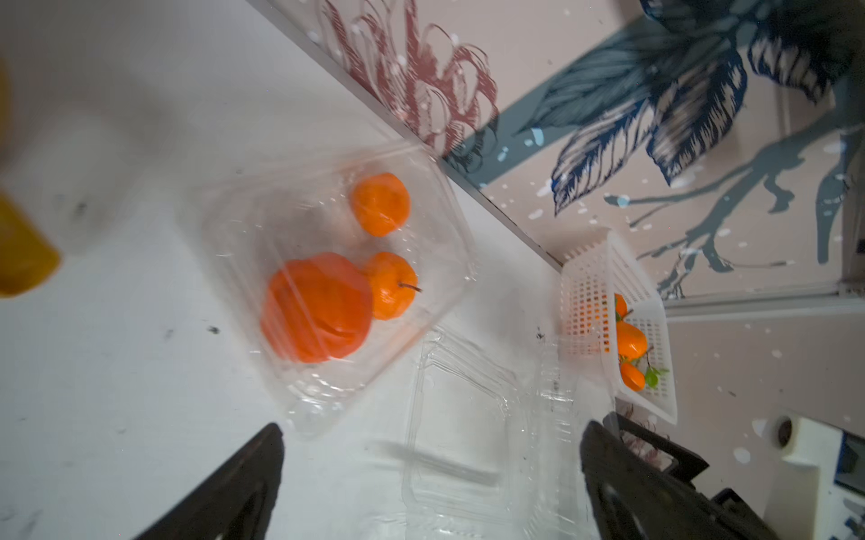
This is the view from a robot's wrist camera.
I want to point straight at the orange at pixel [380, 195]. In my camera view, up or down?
The answer is up.

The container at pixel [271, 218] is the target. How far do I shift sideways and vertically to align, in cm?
Move 13.2 cm left and 0.6 cm up to align with the container at pixel [271, 218].

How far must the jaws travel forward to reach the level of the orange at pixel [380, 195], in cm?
21.7 cm in the pointing direction.

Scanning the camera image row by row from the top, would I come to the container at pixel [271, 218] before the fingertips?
Yes.

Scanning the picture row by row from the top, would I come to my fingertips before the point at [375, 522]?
Yes.

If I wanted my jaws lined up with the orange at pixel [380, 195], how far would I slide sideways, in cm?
That's 4.7 cm left.

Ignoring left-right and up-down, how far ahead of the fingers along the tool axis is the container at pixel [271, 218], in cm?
17.8 cm ahead.

